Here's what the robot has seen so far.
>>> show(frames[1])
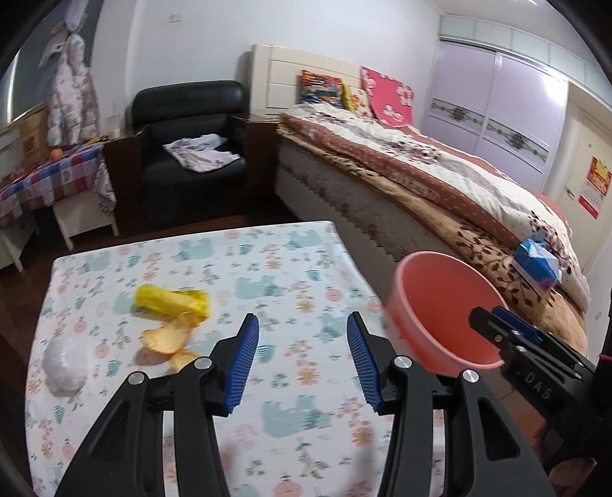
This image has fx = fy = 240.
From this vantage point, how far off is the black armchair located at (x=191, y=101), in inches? I'd estimate 45.4 in.
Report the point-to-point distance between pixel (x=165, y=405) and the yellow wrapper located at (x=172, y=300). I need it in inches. About 7.8 in apart.
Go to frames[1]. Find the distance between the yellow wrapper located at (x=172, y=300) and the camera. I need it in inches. 9.1 in.
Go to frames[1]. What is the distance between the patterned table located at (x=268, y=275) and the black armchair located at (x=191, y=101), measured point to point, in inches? approx 59.7 in
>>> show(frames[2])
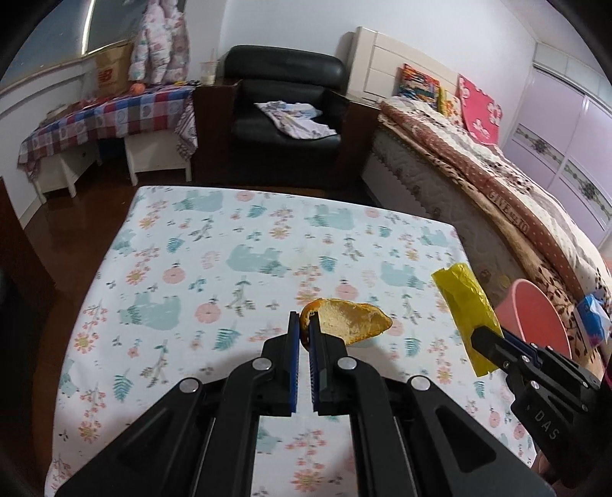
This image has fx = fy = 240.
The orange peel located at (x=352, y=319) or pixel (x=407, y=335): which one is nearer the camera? Should be the orange peel located at (x=352, y=319).
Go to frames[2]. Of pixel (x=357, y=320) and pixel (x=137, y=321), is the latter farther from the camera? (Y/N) Y
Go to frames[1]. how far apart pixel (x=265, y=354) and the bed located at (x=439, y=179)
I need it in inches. I get 25.6 in.
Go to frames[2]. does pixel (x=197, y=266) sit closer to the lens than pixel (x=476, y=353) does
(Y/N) N
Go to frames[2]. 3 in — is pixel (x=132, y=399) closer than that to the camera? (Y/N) N
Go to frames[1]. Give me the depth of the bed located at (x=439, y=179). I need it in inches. Roughly 22.9 in.
